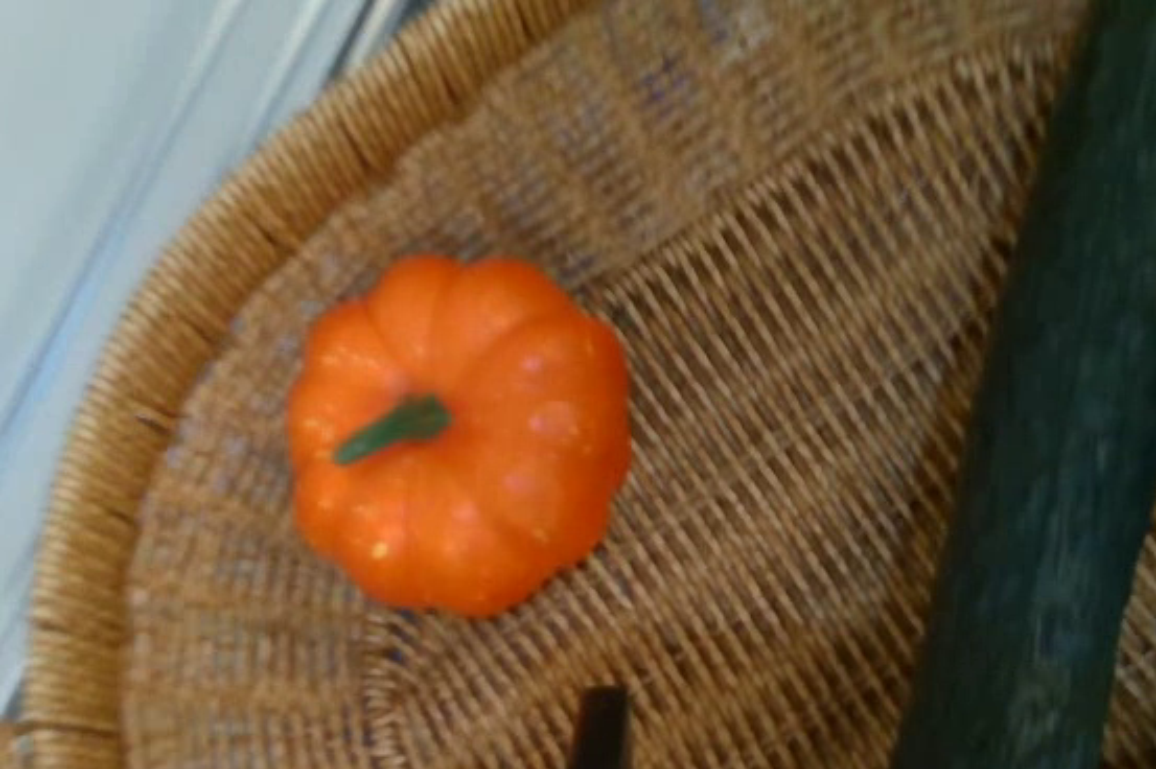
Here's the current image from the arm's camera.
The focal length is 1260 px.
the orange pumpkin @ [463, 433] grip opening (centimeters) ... 7.4
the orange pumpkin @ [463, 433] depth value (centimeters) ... 26.7
